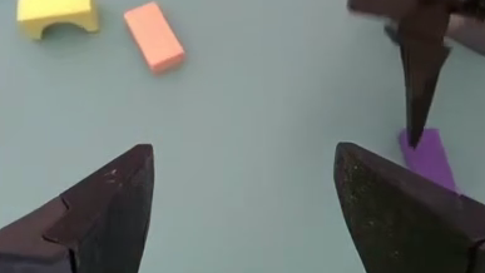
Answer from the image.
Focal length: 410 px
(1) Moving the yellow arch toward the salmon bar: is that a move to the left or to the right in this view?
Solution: Right
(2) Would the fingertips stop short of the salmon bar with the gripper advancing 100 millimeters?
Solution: Yes
